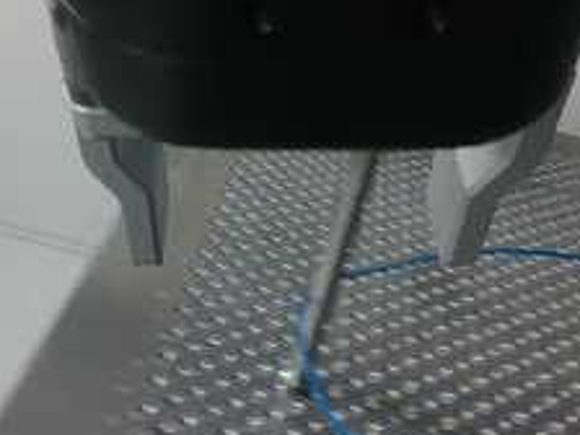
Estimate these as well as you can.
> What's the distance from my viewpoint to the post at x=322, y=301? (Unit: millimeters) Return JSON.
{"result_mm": 386}
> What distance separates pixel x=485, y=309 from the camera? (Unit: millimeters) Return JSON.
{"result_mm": 520}
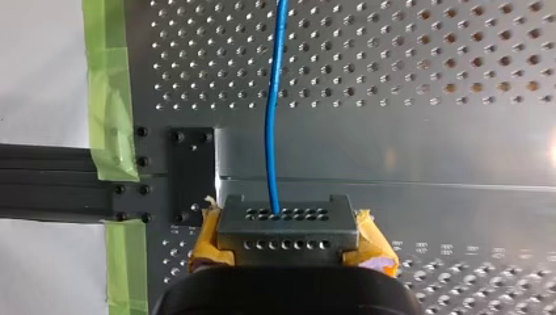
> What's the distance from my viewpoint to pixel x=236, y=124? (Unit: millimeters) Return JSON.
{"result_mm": 377}
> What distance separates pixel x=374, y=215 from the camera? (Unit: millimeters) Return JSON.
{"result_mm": 350}
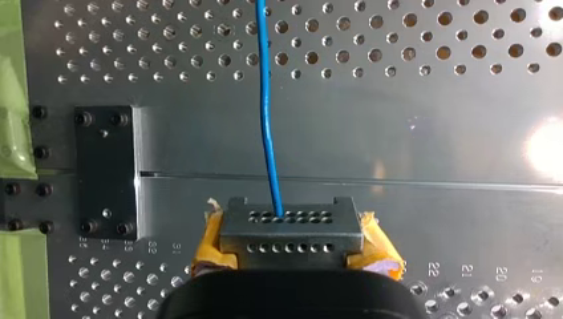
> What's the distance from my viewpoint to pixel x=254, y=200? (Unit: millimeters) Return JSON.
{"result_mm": 280}
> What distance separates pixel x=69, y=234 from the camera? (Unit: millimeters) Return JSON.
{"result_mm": 316}
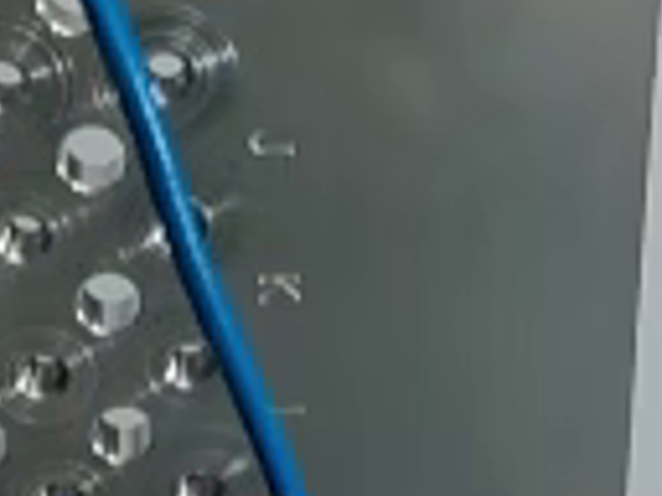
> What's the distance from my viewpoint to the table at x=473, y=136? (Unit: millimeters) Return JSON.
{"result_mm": 201}
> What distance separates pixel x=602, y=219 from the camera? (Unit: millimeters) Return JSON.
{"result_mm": 207}
